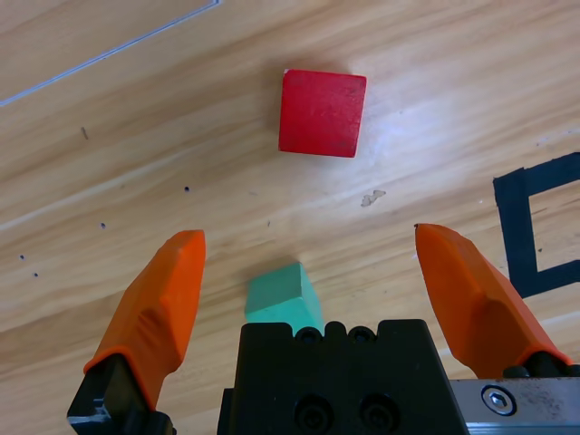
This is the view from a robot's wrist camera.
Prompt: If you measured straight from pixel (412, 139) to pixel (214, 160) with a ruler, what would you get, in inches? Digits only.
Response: 4.9

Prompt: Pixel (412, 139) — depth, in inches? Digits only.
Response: 8.6

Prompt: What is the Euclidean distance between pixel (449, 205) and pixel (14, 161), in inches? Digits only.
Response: 11.3

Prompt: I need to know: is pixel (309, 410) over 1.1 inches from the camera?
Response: Yes.

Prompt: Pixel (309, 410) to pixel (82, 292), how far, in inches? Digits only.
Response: 10.3

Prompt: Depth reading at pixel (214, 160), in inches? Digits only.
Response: 8.9

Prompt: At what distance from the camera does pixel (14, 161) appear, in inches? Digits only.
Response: 9.0

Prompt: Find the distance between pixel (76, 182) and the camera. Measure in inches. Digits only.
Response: 9.2

